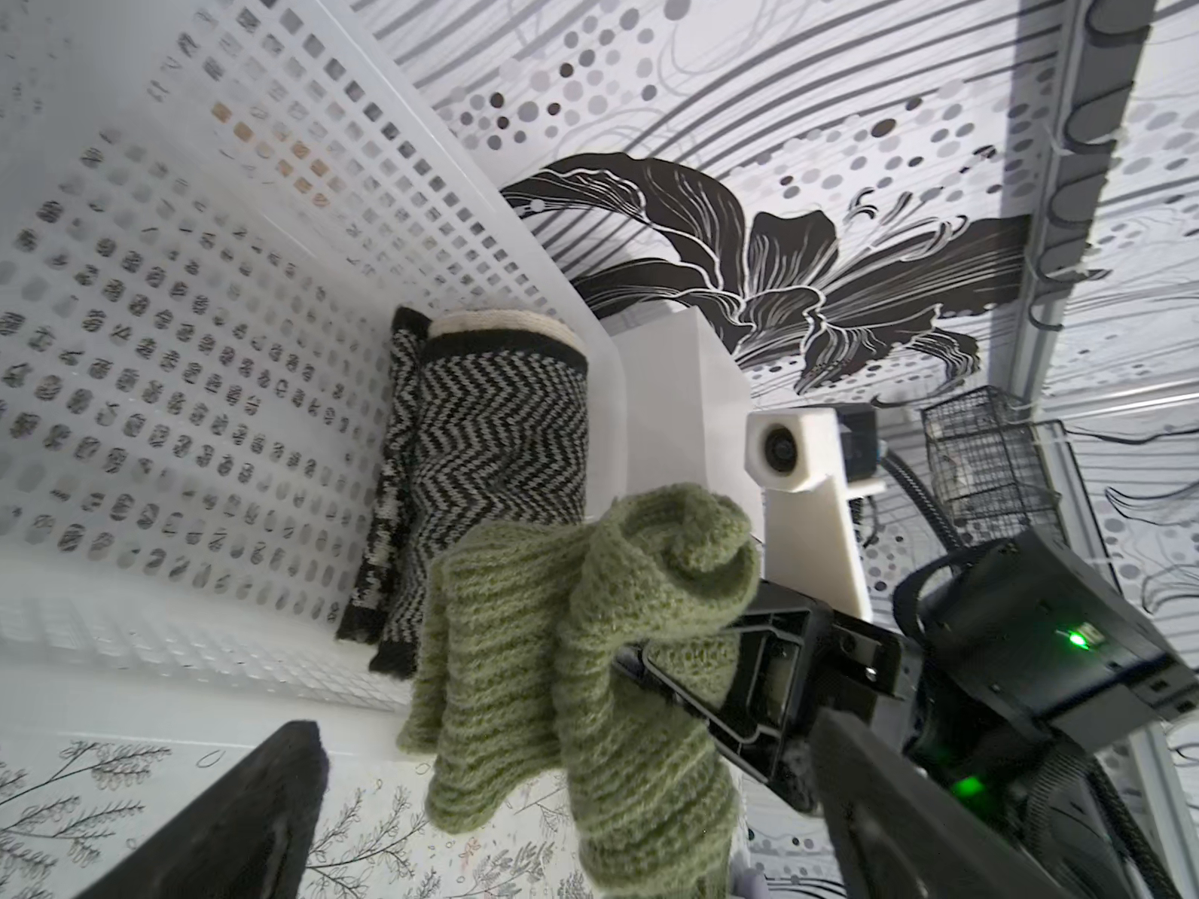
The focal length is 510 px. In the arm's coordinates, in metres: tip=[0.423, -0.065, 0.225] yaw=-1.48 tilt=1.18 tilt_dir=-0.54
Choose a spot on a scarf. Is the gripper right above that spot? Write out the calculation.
Scarf: at (532, 661)
Spot straight below the gripper: (128, 699)
Error right in the picture ≈ 0.053 m
Error up in the picture ≈ 0.012 m
Picture right, in the arm's axes = (cos(yaw), sin(yaw)) = (cos(-1.48), sin(-1.48)) = (0.091, -0.996)
Picture up, in the arm's axes = (-sin(yaw), cos(yaw)) = (0.996, 0.091)
Move = error right × picture right + error up × picture up = 0.053 × (0.091, -0.996) + 0.012 × (0.996, 0.091) = (0.017, -0.052) m
Goal = tip + move = (0.423, -0.065) + (0.017, -0.052) = (0.440, -0.117) m
Distance to move = √(0.017² + (-0.052)²) = 0.055 m
Lined up (within 0.02 m)? 0.055 ≥ 0.02, so no
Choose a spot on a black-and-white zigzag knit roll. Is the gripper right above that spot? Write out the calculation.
Black-and-white zigzag knit roll: at (501, 464)
Spot straight below the gripper: (128, 699)
Error right in the picture ≈ 0.128 m
Error up in the picture ≈ 0.116 m
Picture right, in the arm's axes = (cos(yaw), sin(yaw)) = (cos(-1.48), sin(-1.48)) = (0.091, -0.996)
Picture up, in the arm's axes = (-sin(yaw), cos(yaw)) = (0.996, 0.091)
Move = error right × picture right + error up × picture up = 0.128 × (0.091, -0.996) + 0.116 × (0.996, 0.091) = (0.127, -0.117) m
Goal = tip + move = (0.423, -0.065) + (0.127, -0.117) = (0.550, -0.182) m
Distance to move = √(0.127² + (-0.117)²) = 0.173 m
Lined up (within 0.02 m)? 0.173 ≥ 0.02, so no
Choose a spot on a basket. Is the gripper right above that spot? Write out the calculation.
Basket: at (141, 308)
Spot straight below the gripper: (128, 699)
Error right in the picture ≈ -0.036 m (measured parallel to the ground, though from here the point appears right of the landing spot)
Error up in the picture ≈ 0.156 m
Picture right, in the arm's axes = (cos(yaw), sin(yaw)) = (cos(-1.48), sin(-1.48)) = (0.091, -0.996)
Picture up, in the arm's axes = (-sin(yaw), cos(yaw)) = (0.996, 0.091)
Move = error right × picture right + error up × picture up = -0.036 × (0.091, -0.996) + 0.156 × (0.996, 0.091) = (0.152, 0.050) m
Goal = tip + move = (0.423, -0.065) + (0.152, 0.050) = (0.575, -0.015) m
Distance to move = √(0.152² + 0.050²) = 0.160 m
Lined up (within 0.02 m)? 0.160 ≥ 0.02, so no
